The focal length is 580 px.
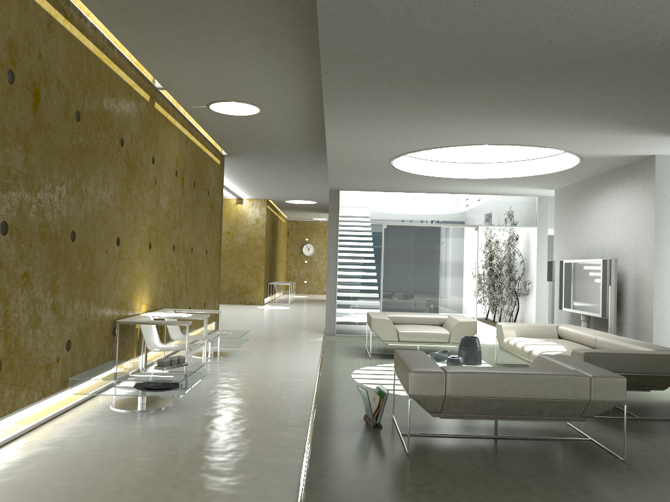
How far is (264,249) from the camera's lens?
17960mm

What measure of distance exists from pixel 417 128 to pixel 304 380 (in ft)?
9.72

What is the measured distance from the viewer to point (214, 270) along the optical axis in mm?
10458

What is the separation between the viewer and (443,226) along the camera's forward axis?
424 inches

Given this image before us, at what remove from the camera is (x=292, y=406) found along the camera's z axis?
5201mm

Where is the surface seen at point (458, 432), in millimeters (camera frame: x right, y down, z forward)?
(966, 1414, 4518)

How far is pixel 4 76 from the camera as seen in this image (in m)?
3.75

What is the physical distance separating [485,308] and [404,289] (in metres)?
4.68

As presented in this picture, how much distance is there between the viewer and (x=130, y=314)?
20.4 ft

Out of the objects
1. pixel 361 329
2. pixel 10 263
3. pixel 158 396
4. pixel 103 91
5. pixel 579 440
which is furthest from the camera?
pixel 361 329

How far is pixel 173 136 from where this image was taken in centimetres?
760

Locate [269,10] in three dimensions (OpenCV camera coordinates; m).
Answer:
(-0.52, -1.93, 4.66)

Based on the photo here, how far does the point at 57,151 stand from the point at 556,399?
13.4 feet

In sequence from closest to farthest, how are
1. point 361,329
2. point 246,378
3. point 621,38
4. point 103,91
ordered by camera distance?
point 621,38 → point 103,91 → point 246,378 → point 361,329

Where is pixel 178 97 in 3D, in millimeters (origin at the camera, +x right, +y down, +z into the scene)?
(-1942, -1902, 7191)

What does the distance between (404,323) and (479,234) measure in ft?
23.2

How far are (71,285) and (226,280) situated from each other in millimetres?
13207

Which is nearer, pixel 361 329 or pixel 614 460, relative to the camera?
pixel 614 460

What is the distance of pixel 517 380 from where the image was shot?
12.8 ft

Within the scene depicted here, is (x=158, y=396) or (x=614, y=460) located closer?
(x=614, y=460)

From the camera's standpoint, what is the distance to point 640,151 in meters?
6.74

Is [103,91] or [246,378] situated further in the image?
[246,378]

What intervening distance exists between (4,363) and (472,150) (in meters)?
6.39
